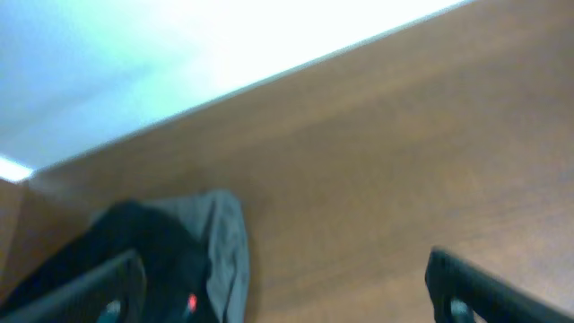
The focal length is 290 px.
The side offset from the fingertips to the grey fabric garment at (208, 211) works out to 12 centimeters to the left.
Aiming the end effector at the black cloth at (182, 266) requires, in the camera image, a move down.
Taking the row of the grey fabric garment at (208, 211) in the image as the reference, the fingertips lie below it.
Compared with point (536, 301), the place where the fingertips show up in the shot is higher.
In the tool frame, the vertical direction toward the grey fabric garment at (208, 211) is down.
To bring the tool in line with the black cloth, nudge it left.
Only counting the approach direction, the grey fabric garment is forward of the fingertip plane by 29 centimeters.
